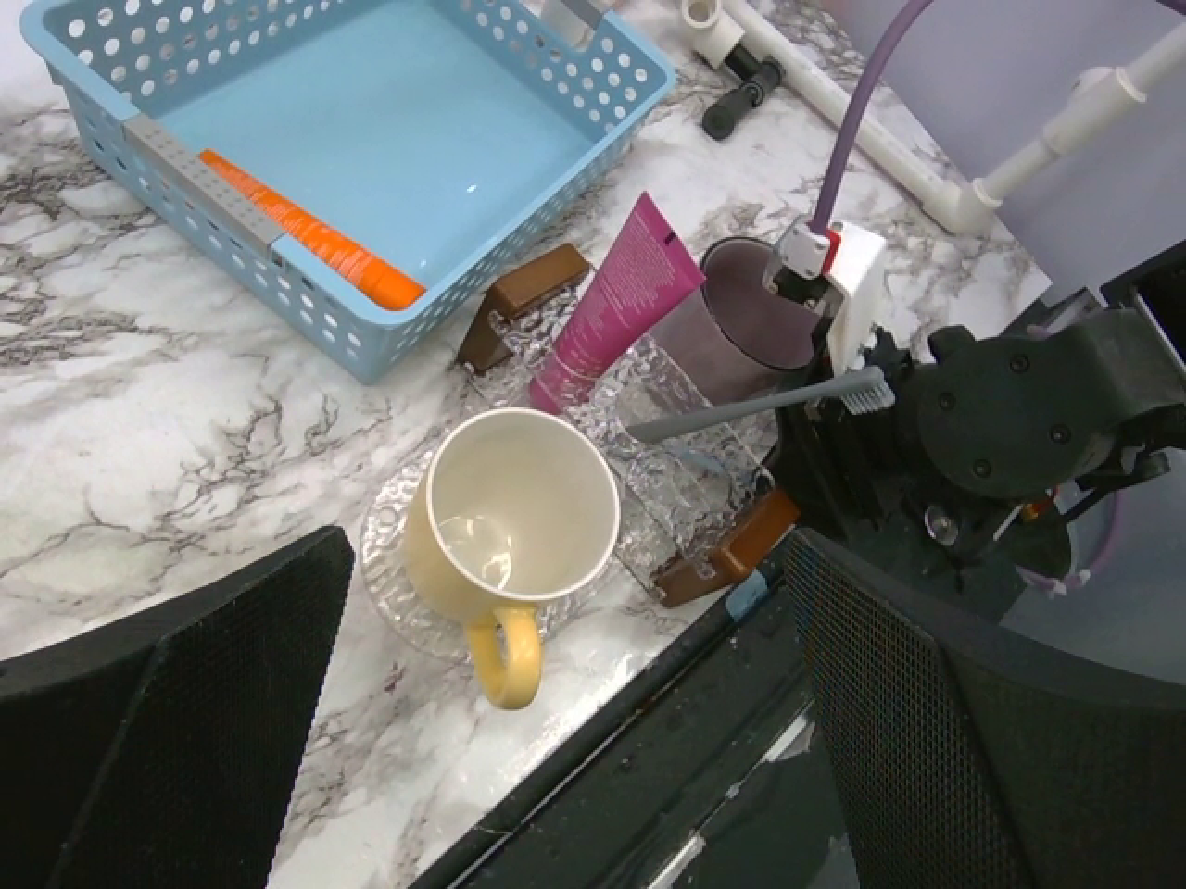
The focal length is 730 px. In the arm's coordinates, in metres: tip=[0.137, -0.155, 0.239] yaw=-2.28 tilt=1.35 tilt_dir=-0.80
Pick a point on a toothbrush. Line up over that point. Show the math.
Toothbrush: at (751, 408)
Going straight down, the gripper lands at: (393, 694)
Error right in the picture ≈ 0.127 m
Error up in the picture ≈ 0.115 m
Picture right, in the arm's axes = (cos(yaw), sin(yaw)) = (cos(-2.28), sin(-2.28)) = (-0.651, -0.759)
Picture up, in the arm's axes = (-sin(yaw), cos(yaw)) = (0.759, -0.651)
Move = error right · picture right + error up · picture up = 0.127 · (-0.651, -0.759) + 0.115 · (0.759, -0.651) = (0.005, -0.171) m
New position = tip + move = (0.137, -0.155) + (0.005, -0.171) = (0.142, -0.326) m
Distance to move = √(0.005² + (-0.171)²) = 0.171 m
Lined up before moving (within 0.02 m)? 0.171 ≥ 0.02, so no
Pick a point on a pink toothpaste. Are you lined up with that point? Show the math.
Pink toothpaste: at (621, 297)
Going straight down, the gripper lands at: (393, 694)
Error right in the picture ≈ 0.062 m
Error up in the picture ≈ 0.158 m
Picture right, in the arm's axes = (cos(yaw), sin(yaw)) = (cos(-2.28), sin(-2.28)) = (-0.651, -0.759)
Picture up, in the arm's axes = (-sin(yaw), cos(yaw)) = (0.759, -0.651)
Move = error right · picture right + error up · picture up = 0.062 · (-0.651, -0.759) + 0.158 · (0.759, -0.651) = (0.080, -0.150) m
New position = tip + move = (0.137, -0.155) + (0.080, -0.150) = (0.217, -0.305) m
Distance to move = √(0.080² + (-0.150)²) = 0.170 m
Lined up (within 0.02 m)? 0.170 ≥ 0.02, so no
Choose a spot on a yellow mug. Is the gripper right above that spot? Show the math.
Yellow mug: at (510, 519)
Going straight down, the gripper lands at: (393, 694)
Error right in the picture ≈ 0.046 m
Error up in the picture ≈ 0.085 m
Picture right, in the arm's axes = (cos(yaw), sin(yaw)) = (cos(-2.28), sin(-2.28)) = (-0.651, -0.759)
Picture up, in the arm's axes = (-sin(yaw), cos(yaw)) = (0.759, -0.651)
Move = error right · picture right + error up · picture up = 0.046 · (-0.651, -0.759) + 0.085 · (0.759, -0.651) = (0.035, -0.090) m
New position = tip + move = (0.137, -0.155) + (0.035, -0.090) = (0.172, -0.245) m
Distance to move = √(0.035² + (-0.090)²) = 0.097 m
Lined up (within 0.02 m)? 0.097 ≥ 0.02, so no
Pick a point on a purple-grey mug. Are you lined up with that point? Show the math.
Purple-grey mug: at (742, 325)
Going straight down, the gripper lands at: (393, 694)
Error right in the picture ≈ 0.162 m
Error up in the picture ≈ 0.203 m
Picture right, in the arm's axes = (cos(yaw), sin(yaw)) = (cos(-2.28), sin(-2.28)) = (-0.651, -0.759)
Picture up, in the arm's axes = (-sin(yaw), cos(yaw)) = (0.759, -0.651)
Move = error right · picture right + error up · picture up = 0.162 · (-0.651, -0.759) + 0.203 · (0.759, -0.651) = (0.049, -0.255) m
New position = tip + move = (0.137, -0.155) + (0.049, -0.255) = (0.186, -0.410) m
Distance to move = √(0.049² + (-0.255)²) = 0.260 m
Lined up (within 0.02 m)? 0.260 ≥ 0.02, so no
